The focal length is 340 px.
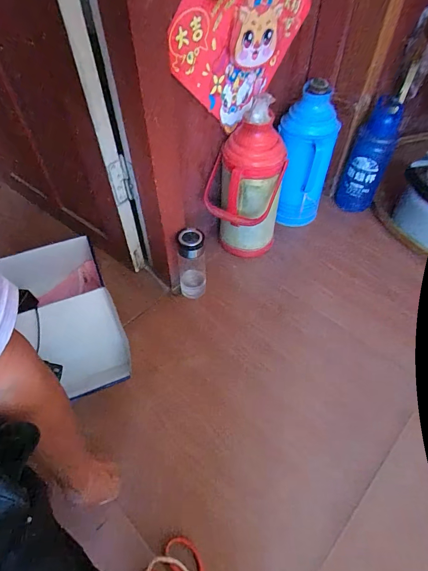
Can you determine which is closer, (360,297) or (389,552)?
(389,552)

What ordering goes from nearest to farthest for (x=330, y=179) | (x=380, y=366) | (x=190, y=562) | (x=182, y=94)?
(x=190, y=562), (x=182, y=94), (x=380, y=366), (x=330, y=179)

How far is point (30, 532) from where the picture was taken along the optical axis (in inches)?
9.30

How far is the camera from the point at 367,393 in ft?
2.35

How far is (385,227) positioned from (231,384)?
67.3 cm

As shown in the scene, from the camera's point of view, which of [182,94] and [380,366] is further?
[380,366]

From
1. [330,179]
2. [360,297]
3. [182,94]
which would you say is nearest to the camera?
[182,94]

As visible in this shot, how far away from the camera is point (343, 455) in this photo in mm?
655

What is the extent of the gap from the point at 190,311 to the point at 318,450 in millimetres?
421

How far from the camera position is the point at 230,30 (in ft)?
2.17

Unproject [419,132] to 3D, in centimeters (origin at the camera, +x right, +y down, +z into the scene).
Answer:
(78.2, -58.1, 129.0)

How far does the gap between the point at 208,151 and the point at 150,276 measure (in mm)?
368

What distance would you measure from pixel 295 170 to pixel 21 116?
660 mm

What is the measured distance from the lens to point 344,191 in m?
1.04

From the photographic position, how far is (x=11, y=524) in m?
0.23

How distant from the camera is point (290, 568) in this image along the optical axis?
1.842 feet

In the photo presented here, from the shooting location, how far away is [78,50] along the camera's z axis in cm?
51.3

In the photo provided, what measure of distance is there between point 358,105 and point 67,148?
771 millimetres

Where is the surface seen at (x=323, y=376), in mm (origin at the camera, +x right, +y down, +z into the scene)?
(244, 201, 754)

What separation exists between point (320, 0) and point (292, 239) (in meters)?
0.58

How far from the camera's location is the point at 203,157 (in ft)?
2.65

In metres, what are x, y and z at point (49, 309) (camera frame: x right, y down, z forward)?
(-0.350, 0.050, 0.719)
